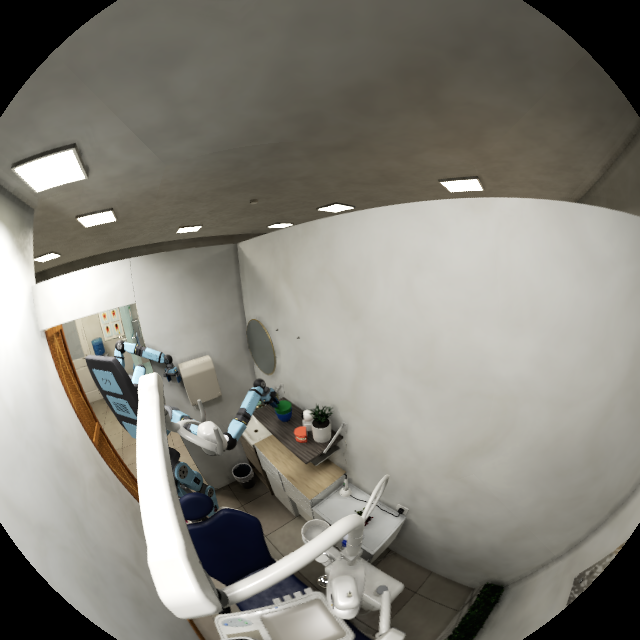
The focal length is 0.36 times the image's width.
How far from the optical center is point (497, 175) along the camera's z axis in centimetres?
128.8

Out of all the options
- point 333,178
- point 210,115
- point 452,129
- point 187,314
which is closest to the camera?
point 210,115

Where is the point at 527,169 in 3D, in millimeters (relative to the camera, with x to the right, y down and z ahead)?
(1644, -1193, 975)

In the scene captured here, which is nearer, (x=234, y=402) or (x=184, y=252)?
(x=184, y=252)

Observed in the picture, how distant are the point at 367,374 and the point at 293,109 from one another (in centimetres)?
133.9

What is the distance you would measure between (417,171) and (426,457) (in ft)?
6.96

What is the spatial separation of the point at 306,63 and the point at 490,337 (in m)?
1.16

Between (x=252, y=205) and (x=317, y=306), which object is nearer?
(x=317, y=306)

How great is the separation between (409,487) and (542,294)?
3.683 feet

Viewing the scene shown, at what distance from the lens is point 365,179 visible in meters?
1.91

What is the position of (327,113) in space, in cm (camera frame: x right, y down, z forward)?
(3.8, -104.2, 81.8)

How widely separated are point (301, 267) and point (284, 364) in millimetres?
728

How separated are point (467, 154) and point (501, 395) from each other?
5.220 feet

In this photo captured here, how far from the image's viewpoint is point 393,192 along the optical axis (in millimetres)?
2337

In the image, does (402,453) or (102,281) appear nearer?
(402,453)

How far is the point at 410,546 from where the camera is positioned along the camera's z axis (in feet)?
3.29

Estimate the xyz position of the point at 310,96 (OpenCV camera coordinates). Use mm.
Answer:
(-42, -995, 667)

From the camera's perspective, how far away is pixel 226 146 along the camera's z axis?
40.55 inches

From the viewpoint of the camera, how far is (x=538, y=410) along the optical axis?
0.46 m

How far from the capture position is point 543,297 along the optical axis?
424 millimetres

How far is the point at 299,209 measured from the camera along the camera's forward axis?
10.464 feet

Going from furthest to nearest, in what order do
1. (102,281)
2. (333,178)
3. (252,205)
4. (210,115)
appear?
1. (252,205)
2. (333,178)
3. (102,281)
4. (210,115)

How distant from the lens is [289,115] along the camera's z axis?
815mm
